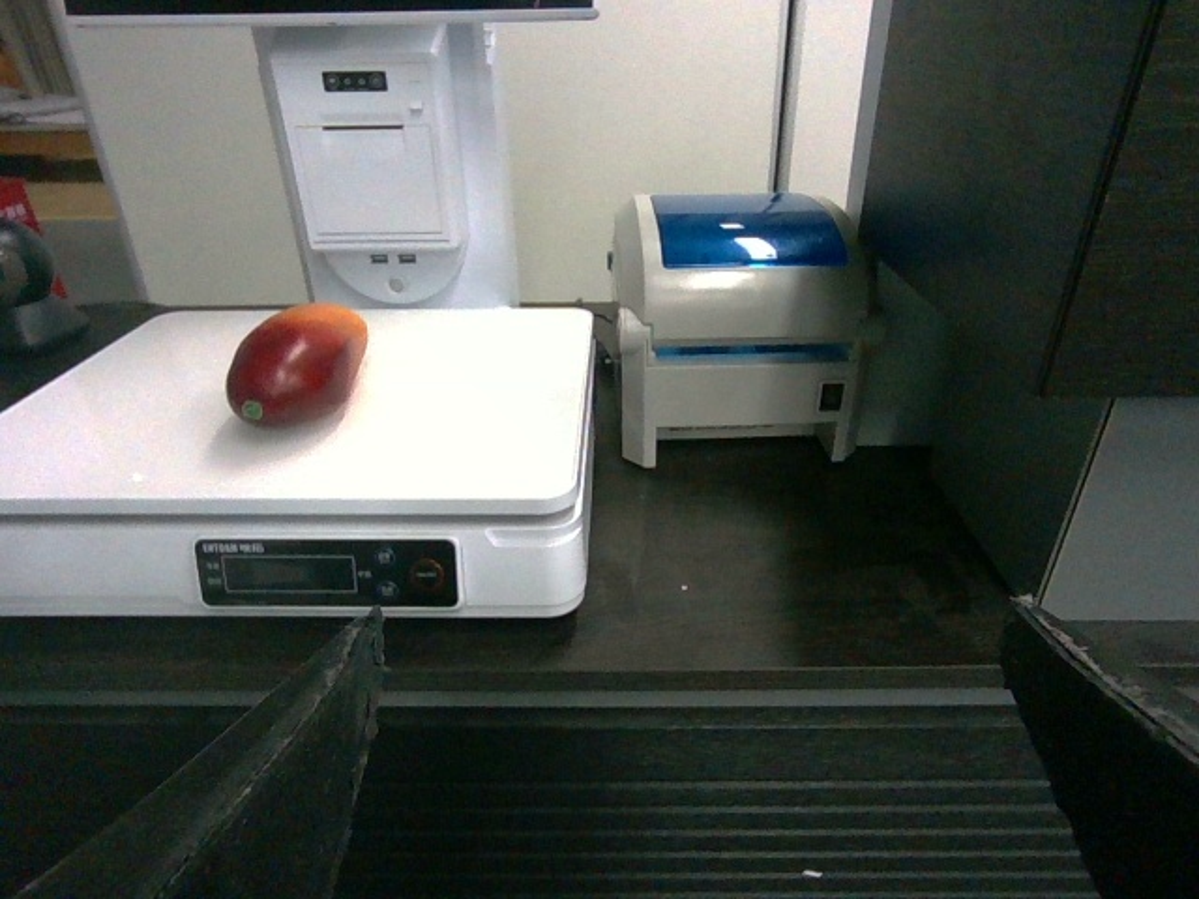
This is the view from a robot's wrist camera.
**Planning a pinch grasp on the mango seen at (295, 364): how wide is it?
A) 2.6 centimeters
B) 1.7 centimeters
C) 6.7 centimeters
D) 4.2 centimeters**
C

